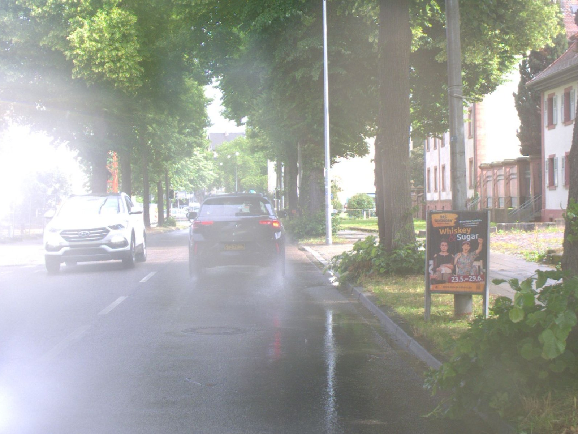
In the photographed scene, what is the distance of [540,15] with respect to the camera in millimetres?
25247

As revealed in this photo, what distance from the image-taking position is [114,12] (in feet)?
137

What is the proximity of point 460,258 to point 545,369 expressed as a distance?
557cm

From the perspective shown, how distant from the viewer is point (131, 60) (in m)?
41.4

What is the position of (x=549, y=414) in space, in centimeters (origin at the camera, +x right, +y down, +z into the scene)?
(157, 118, 749)

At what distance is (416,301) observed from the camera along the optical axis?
15652 millimetres

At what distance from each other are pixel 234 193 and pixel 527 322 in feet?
46.9

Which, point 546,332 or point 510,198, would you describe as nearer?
point 546,332

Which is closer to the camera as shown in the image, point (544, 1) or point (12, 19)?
point (544, 1)

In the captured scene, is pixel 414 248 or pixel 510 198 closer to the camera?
pixel 414 248

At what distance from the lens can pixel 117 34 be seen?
41.2 m

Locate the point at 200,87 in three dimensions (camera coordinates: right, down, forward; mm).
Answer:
(-4499, -6540, 63052)

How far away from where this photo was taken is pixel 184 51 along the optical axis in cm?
5643

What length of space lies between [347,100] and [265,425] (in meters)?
35.2

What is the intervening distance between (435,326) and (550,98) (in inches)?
2093

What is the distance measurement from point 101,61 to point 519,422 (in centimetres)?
3567

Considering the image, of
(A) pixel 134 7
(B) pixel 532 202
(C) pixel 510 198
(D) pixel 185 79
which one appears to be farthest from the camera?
(C) pixel 510 198

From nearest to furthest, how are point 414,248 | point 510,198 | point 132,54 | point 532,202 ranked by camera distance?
point 414,248 → point 132,54 → point 532,202 → point 510,198

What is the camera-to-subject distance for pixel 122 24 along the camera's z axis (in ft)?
137

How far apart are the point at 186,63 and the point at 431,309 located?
1711 inches

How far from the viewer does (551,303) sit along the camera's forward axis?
718 centimetres

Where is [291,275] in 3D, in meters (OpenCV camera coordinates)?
(0.04, 1.01, 21.55)

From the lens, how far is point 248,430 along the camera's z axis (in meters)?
8.00
